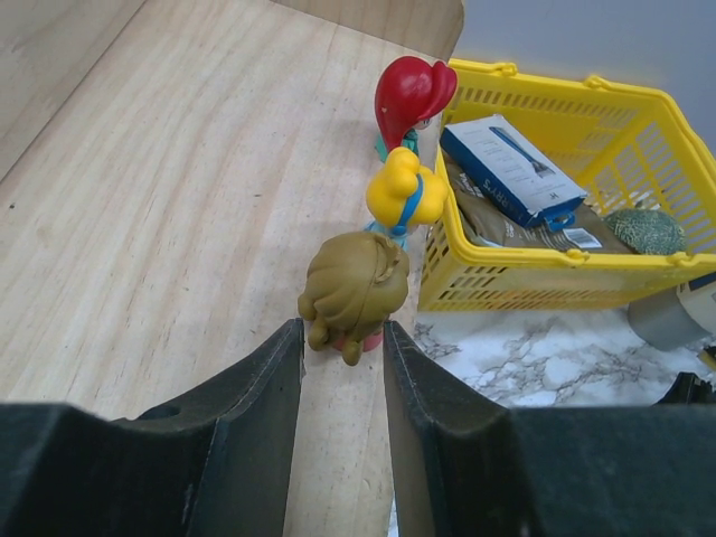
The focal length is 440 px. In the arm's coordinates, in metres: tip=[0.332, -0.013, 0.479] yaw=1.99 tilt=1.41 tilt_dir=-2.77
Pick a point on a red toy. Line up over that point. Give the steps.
Red toy: at (414, 90)
Spot straight below the gripper: (342, 329)
Gap right in the picture: about 0.029 m
Gap up in the picture: about 0.114 m
Picture right, in the arm's axes = (cos(yaw), sin(yaw)) = (cos(1.99), sin(1.99)) = (-0.407, 0.913)
Picture up, in the arm's axes = (-sin(yaw), cos(yaw)) = (-0.913, -0.407)
Move = gap right * picture right + gap up * picture up = 0.029 * (-0.407, 0.913) + 0.114 * (-0.913, -0.407) = (-0.116, -0.020) m
New position = tip + move = (0.332, -0.013) + (-0.116, -0.020) = (0.216, -0.033) m
Distance to move = sqrt((-0.116)^2 + (-0.020)^2) = 0.118 m
Already lined up (within 0.02 m)? 0.118 >= 0.02, so no
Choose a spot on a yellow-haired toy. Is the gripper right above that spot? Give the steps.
Yellow-haired toy: at (406, 196)
Spot straight below the gripper: (342, 329)
Gap right in the picture: about 0.021 m
Gap up in the picture: about 0.051 m
Picture right, in the arm's axes = (cos(yaw), sin(yaw)) = (cos(1.99), sin(1.99)) = (-0.407, 0.913)
Picture up, in the arm's axes = (-sin(yaw), cos(yaw)) = (-0.913, -0.407)
Move = gap right * picture right + gap up * picture up = 0.021 * (-0.407, 0.913) + 0.051 * (-0.913, -0.407) = (-0.055, -0.002) m
New position = tip + move = (0.332, -0.013) + (-0.055, -0.002) = (0.277, -0.015) m
Distance to move = sqrt((-0.055)^2 + (-0.002)^2) = 0.055 m
Lined up (within 0.02 m)? 0.055 >= 0.02, so no
